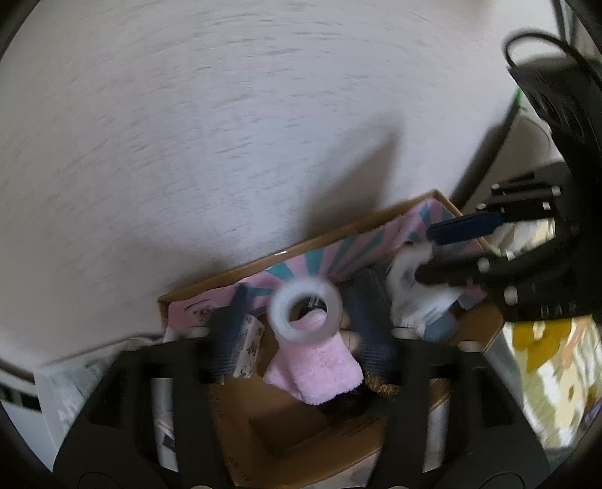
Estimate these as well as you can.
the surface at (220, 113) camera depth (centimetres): 10
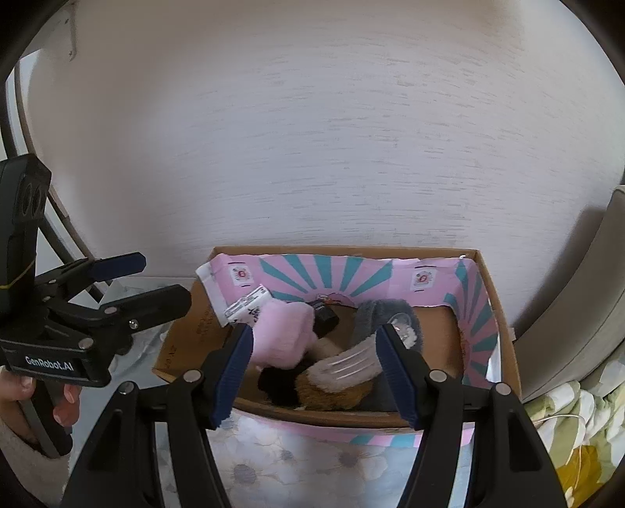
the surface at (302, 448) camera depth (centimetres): 19
